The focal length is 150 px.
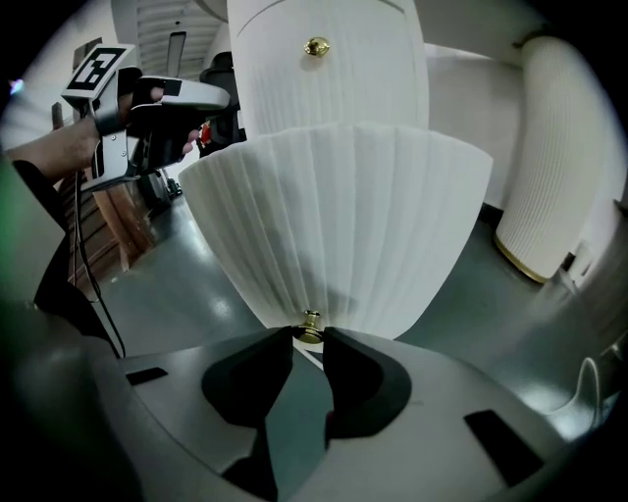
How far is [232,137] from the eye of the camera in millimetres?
844
